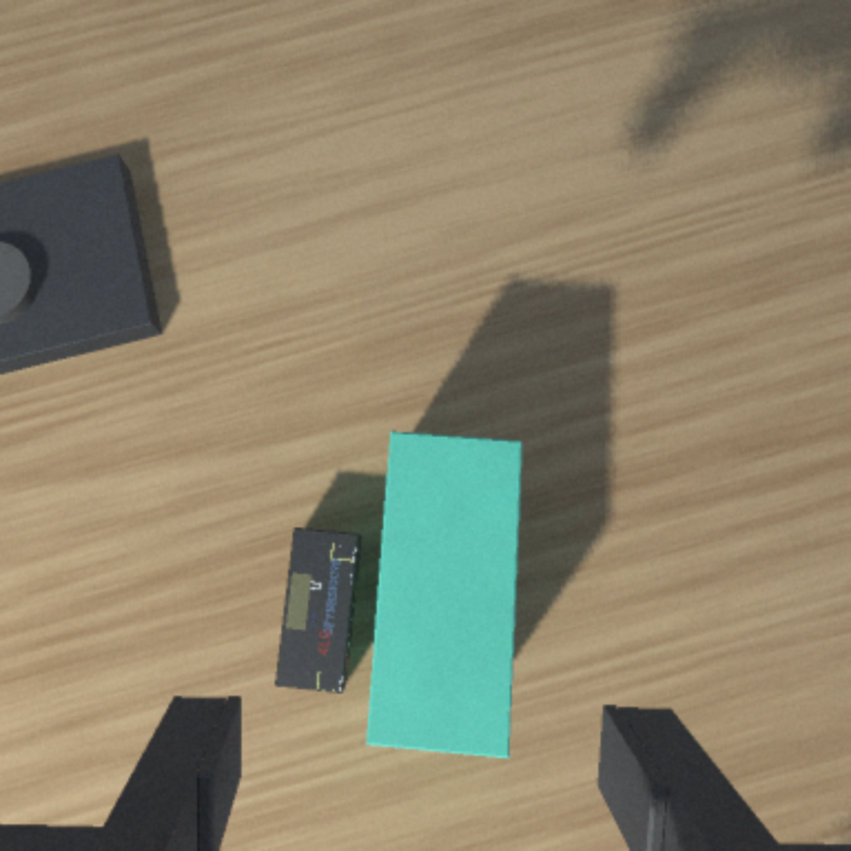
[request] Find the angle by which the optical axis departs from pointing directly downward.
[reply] 11 degrees.
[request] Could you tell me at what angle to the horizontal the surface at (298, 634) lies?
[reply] 0 degrees.
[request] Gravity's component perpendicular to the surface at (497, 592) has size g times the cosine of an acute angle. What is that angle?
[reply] 0 degrees.
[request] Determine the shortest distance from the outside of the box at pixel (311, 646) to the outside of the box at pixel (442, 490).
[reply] 1.1 centimeters.
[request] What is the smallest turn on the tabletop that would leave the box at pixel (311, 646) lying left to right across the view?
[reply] 85 degrees.
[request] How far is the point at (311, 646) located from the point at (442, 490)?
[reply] 9.4 centimeters.
